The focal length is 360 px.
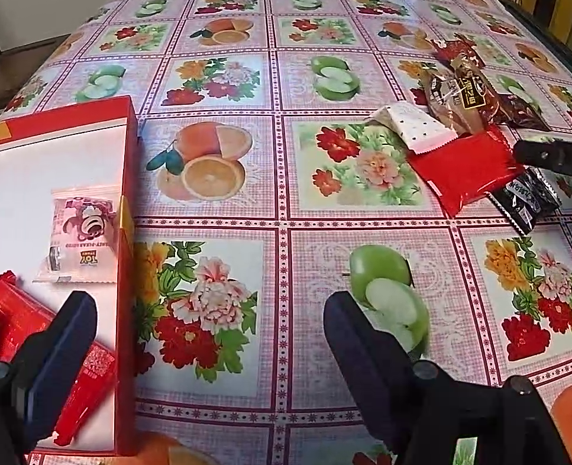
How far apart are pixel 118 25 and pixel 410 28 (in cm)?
42.9

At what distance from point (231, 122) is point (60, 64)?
263 mm

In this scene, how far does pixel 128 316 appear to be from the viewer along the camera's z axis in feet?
0.576

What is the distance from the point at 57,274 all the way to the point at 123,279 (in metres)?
0.045

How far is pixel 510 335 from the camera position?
19.2cm

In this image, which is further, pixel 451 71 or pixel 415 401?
pixel 451 71

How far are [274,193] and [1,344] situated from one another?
19.9 centimetres

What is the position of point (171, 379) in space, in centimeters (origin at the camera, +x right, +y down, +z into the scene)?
(-5.6, 7.8, 17.2)

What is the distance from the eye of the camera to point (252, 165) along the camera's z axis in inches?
10.51

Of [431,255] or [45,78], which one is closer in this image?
[431,255]

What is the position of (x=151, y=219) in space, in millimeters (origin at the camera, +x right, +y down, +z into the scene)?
(-91, -8, 234)

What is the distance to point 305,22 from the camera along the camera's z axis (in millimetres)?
432

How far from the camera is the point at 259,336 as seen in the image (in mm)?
192

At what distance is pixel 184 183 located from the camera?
0.254m

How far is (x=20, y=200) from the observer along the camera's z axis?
0.733 feet

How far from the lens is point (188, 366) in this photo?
7.00 inches

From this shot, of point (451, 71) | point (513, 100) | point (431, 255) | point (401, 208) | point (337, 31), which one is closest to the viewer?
point (431, 255)

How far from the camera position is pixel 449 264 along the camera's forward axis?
0.224m

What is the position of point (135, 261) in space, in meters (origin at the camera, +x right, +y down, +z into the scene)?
(-0.093, 0.019, 0.214)

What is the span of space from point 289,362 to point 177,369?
0.058m

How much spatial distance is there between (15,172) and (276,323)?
0.244 metres

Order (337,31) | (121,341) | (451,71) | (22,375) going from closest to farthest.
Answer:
(22,375) < (121,341) < (451,71) < (337,31)

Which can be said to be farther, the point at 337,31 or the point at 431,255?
the point at 337,31
